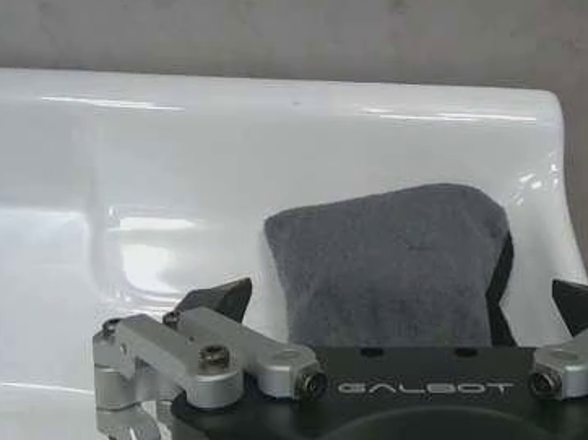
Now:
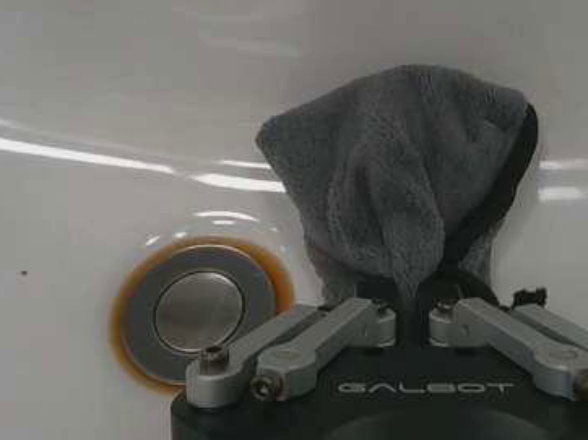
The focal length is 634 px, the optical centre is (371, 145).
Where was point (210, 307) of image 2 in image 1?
out of view
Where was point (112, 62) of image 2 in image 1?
out of view
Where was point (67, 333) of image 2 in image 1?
out of view
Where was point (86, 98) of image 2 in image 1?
out of view
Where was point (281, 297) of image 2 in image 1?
out of view
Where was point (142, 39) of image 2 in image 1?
out of view
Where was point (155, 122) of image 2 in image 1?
out of view
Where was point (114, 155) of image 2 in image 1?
out of view
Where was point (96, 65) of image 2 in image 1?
out of view
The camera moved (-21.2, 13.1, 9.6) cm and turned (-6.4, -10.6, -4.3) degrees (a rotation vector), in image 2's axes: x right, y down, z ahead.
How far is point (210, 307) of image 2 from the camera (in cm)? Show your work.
Match in image 1: out of view, so can't triangulate
Estimated depth: about 23.9 cm
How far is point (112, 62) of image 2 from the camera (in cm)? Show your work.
Match in image 1: out of view, so can't triangulate
Estimated depth: about 24.7 cm
